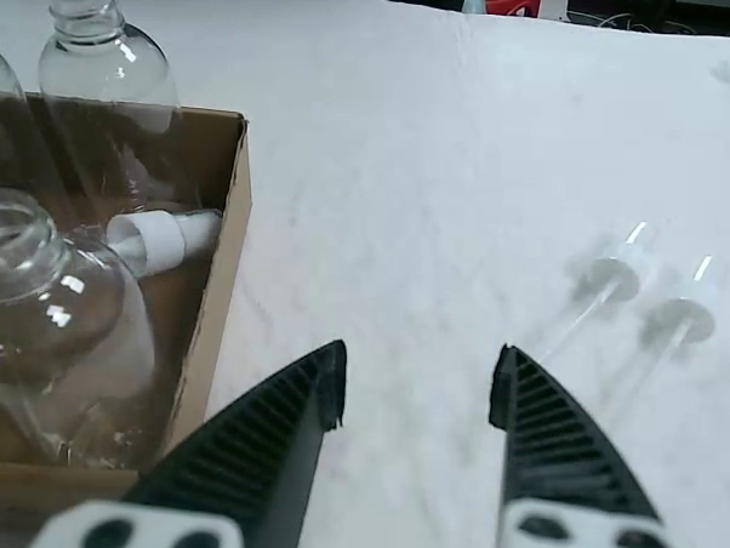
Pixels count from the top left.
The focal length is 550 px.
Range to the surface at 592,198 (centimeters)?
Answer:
32.9 centimeters.
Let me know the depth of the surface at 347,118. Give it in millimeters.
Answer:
357 millimeters.
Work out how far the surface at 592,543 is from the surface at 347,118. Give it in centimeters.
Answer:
31.7 centimeters.
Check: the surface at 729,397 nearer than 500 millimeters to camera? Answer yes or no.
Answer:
Yes.
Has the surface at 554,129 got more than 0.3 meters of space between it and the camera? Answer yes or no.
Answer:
Yes.
